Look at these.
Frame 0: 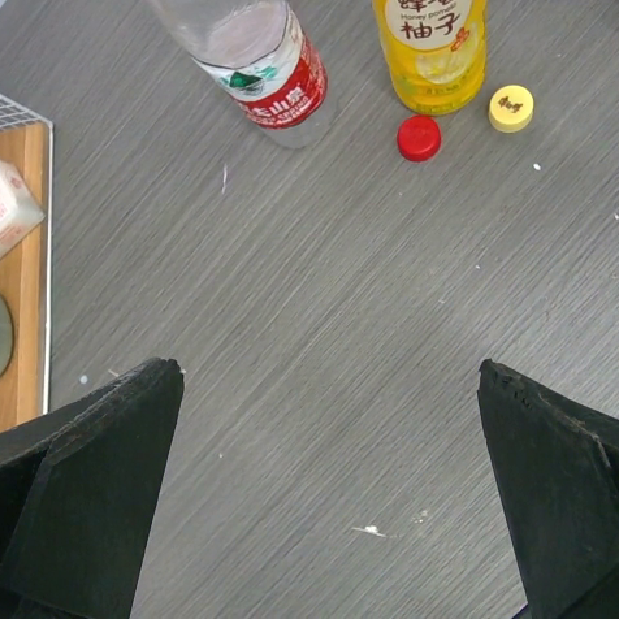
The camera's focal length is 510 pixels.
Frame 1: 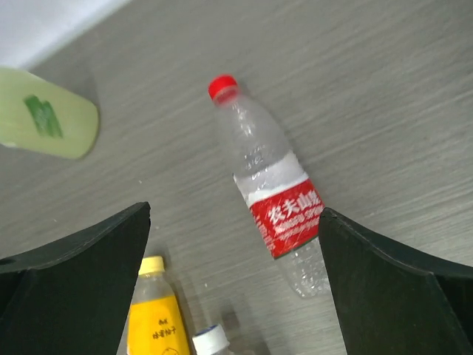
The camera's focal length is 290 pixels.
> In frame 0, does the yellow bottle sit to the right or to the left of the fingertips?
right
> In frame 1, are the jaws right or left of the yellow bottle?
right
